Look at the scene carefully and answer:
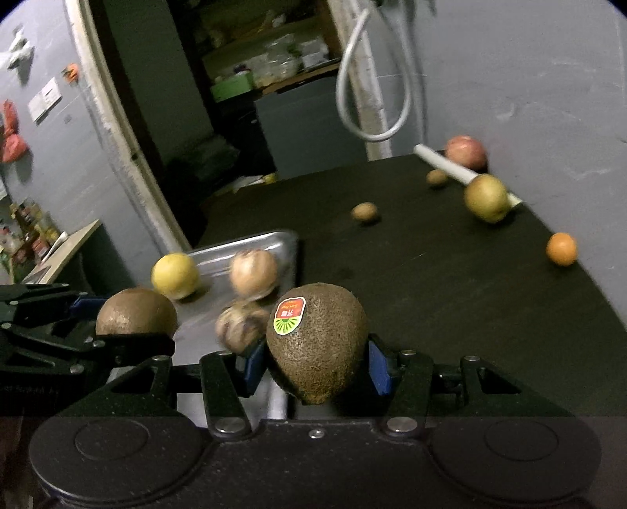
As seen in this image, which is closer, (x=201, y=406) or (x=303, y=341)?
(x=303, y=341)

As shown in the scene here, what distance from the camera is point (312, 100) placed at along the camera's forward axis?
0.962 meters

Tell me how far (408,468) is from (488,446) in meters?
0.018

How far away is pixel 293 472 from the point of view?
0.043 meters

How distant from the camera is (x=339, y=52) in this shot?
1.402 metres

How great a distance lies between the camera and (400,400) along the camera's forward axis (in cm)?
6.7

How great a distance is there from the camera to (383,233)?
13.17 inches

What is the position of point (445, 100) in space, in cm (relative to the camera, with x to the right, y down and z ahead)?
(25.1, -32.8, 46.3)

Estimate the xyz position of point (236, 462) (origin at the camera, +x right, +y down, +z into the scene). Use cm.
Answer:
(-1.5, 3.6, 4.4)

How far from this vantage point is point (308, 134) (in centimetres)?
104.8

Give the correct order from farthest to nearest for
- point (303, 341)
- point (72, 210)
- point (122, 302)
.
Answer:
point (72, 210) > point (122, 302) > point (303, 341)

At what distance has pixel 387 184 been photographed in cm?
42.4

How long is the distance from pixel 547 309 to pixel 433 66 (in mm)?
510

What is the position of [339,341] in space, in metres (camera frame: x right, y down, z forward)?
(0.009, 0.030, 0.120)

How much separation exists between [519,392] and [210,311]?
1.004 ft

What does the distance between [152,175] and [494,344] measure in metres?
0.987

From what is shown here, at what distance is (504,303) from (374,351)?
17.1cm

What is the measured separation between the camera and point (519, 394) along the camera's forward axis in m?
0.063

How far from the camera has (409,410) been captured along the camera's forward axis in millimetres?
62

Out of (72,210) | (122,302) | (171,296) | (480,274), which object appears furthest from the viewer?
(72,210)

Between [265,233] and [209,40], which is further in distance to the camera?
[209,40]

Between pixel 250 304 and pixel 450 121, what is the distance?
1.665 ft

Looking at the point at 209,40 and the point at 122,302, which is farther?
the point at 209,40
